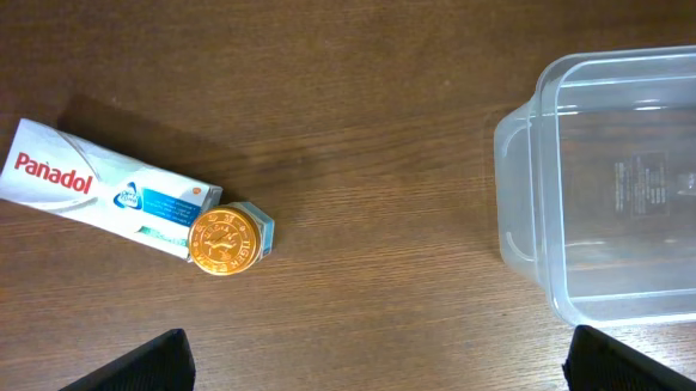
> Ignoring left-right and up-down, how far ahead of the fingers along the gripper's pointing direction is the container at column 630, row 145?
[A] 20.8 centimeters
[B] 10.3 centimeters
A
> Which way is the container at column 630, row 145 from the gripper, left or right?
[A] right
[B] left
A
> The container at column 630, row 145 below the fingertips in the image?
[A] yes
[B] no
B
